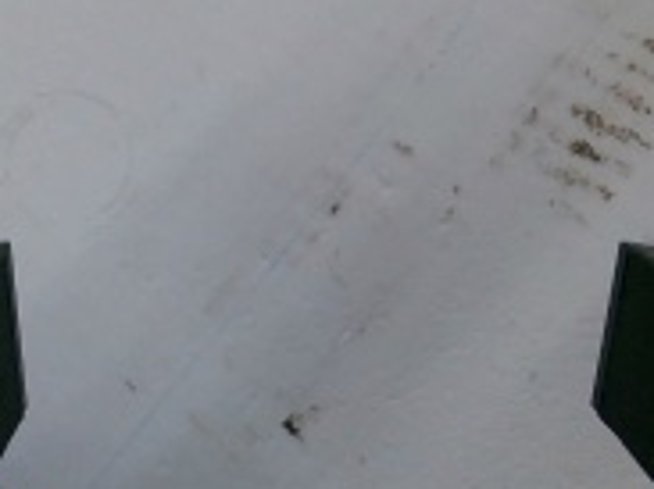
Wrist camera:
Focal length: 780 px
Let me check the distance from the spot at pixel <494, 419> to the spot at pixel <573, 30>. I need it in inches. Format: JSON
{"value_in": 5.4}
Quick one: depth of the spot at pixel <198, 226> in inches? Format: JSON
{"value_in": 10.8}
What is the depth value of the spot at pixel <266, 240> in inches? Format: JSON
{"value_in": 10.8}
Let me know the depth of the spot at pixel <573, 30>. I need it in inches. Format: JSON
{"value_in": 11.2}
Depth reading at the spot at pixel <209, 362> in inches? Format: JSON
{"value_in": 10.4}
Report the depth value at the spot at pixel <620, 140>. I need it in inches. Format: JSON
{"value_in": 10.8}
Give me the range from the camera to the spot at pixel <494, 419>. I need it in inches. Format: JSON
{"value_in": 10.1}
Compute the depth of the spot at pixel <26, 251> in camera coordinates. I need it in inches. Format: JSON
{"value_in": 10.9}
